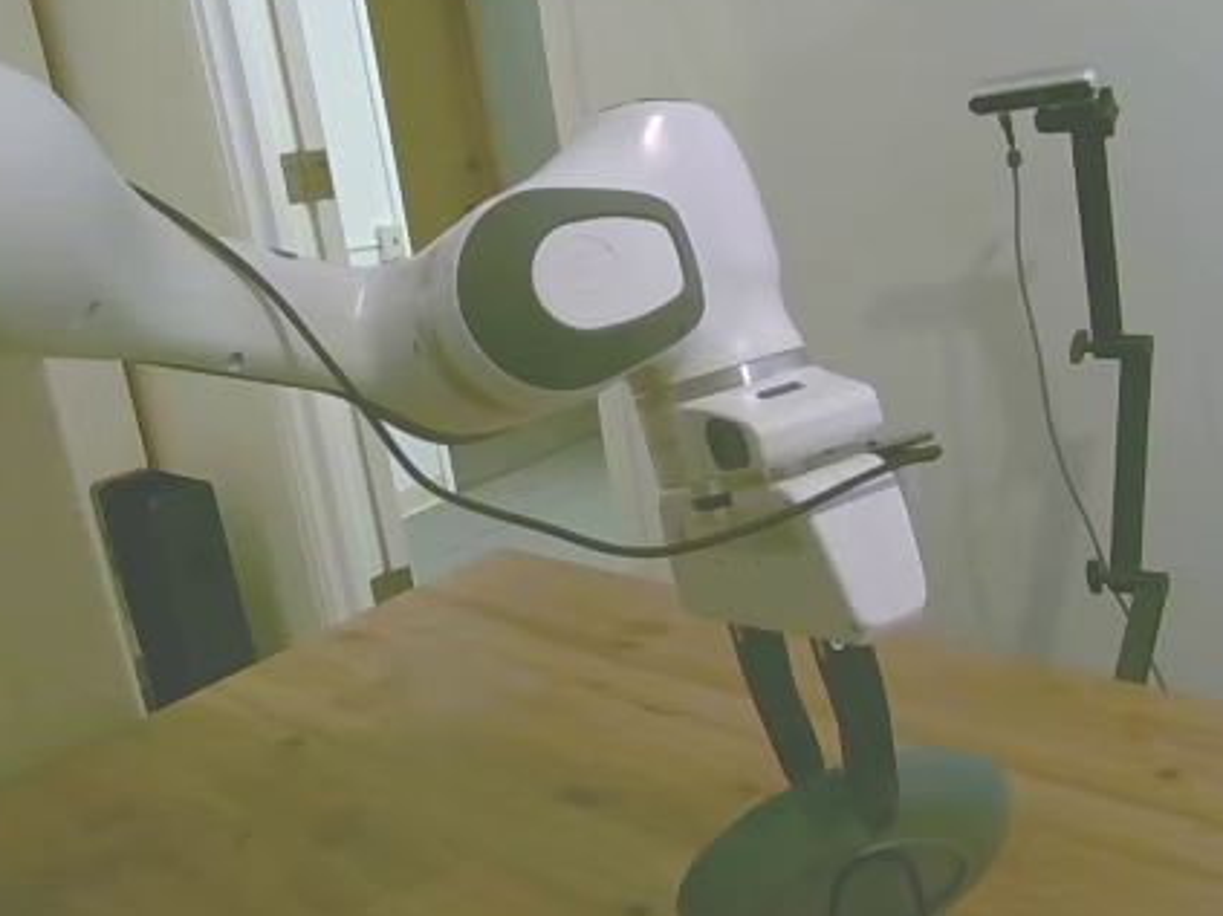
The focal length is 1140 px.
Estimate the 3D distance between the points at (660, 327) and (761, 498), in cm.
8.6
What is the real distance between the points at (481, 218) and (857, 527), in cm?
19.8
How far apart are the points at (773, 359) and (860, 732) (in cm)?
17.2
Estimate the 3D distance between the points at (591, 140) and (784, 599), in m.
0.225
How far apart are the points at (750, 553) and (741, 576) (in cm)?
2.1
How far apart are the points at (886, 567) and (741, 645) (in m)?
0.152
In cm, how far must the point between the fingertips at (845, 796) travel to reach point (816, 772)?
3.5
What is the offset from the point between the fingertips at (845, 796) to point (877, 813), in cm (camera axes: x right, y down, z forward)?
0.8, -0.6, -4.1
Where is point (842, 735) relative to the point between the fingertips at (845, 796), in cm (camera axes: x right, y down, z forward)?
-0.8, -4.1, -4.2
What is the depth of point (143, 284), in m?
0.460
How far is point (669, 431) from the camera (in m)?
0.524
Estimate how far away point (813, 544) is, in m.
0.464
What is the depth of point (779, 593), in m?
0.518
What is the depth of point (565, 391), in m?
0.473
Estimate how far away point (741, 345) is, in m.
0.514
